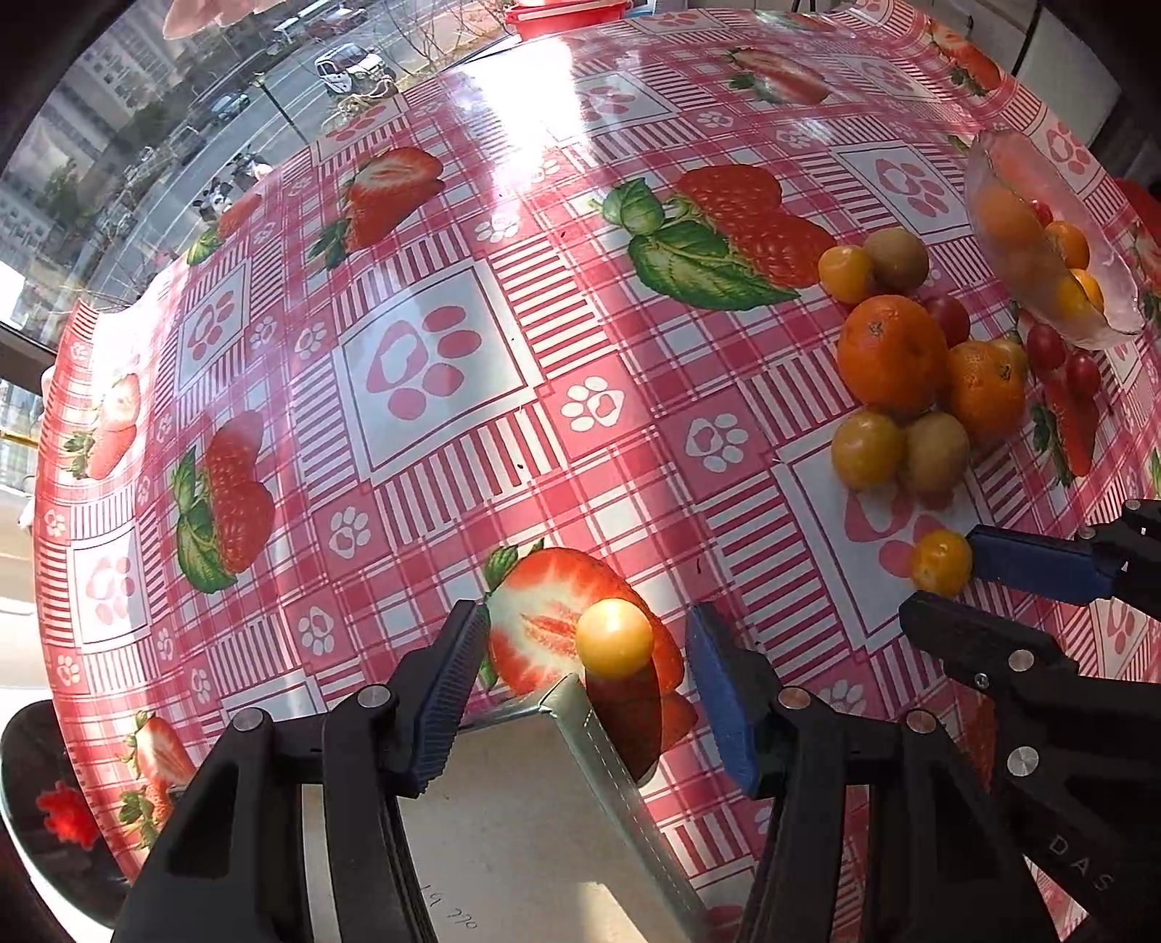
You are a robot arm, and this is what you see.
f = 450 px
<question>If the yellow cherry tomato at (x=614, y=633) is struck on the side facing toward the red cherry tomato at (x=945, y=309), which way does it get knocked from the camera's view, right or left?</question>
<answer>Left</answer>
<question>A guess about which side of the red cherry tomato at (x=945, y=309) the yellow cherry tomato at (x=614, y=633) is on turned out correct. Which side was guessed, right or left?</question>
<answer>Left</answer>
